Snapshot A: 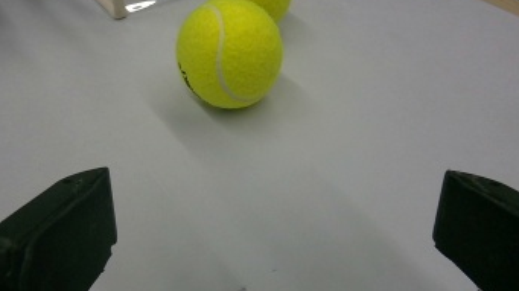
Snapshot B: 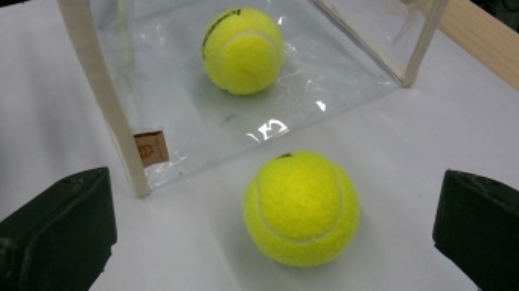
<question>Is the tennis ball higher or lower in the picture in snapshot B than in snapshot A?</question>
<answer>lower</answer>
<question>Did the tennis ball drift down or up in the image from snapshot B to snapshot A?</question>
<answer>up</answer>
